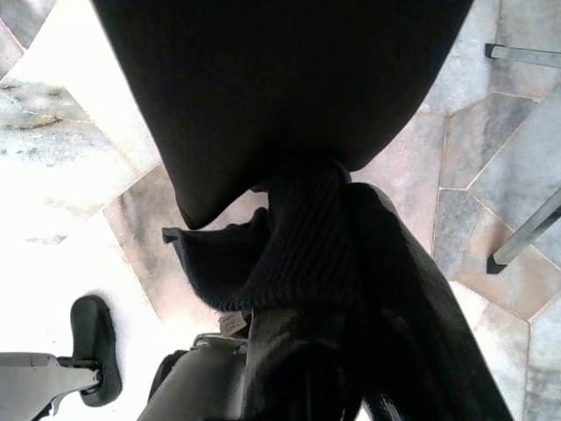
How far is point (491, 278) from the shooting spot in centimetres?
65.9

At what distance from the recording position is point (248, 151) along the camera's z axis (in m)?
0.079

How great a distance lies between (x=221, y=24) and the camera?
74 millimetres

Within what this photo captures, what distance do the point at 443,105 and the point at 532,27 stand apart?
24.0 cm

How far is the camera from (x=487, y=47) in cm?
68.9

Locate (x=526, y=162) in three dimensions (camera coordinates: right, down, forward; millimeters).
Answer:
(466, -83, 674)

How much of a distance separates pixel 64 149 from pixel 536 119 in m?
0.897

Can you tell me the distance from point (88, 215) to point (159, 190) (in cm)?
13.8

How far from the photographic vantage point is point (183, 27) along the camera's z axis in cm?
7.3

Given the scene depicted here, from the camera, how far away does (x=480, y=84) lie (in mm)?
685

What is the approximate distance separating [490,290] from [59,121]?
866 mm

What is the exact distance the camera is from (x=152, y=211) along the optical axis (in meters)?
0.651

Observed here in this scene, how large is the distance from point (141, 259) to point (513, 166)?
0.716 metres

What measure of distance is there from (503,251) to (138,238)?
65.1cm

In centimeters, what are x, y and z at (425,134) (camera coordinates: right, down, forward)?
(27.3, -13.6, 67.4)

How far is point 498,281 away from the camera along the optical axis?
0.659 meters

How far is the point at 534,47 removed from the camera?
0.691 m

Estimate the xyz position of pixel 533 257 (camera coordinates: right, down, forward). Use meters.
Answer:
(0.471, 0.096, 0.662)
